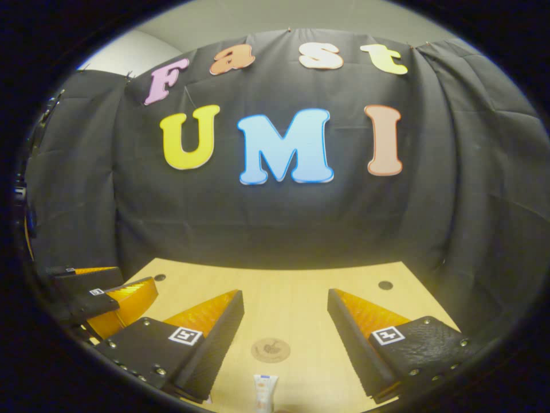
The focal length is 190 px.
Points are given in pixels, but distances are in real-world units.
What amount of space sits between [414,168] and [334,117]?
393 millimetres

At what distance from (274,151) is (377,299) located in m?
0.671

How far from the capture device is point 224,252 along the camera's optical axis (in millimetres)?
757

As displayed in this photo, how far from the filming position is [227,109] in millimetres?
640

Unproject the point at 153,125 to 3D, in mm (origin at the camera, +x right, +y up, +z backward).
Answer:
(-580, 433, -644)

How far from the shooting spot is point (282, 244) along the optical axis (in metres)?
0.708

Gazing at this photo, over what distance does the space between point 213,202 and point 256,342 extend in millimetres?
586

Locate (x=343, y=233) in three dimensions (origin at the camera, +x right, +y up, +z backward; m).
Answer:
(0.261, -0.115, -0.660)

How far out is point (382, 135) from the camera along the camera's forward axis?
0.569 metres

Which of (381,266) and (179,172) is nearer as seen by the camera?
(381,266)

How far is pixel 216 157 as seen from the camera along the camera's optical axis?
679 millimetres

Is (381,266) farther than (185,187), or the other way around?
(185,187)

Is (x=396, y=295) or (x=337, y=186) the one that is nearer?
(x=396, y=295)

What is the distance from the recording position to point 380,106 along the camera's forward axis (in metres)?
0.549

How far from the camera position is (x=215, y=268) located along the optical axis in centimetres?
69.6

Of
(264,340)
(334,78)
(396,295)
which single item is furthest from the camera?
(334,78)

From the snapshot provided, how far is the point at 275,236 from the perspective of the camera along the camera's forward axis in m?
0.706

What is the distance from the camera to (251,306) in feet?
1.561

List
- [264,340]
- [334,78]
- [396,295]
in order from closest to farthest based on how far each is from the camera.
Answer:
[264,340]
[396,295]
[334,78]

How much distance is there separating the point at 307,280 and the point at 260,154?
0.551 metres

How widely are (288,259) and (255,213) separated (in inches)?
9.91

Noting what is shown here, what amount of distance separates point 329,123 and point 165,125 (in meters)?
0.702

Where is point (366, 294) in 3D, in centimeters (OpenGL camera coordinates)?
(28.5, -31.7, -46.6)
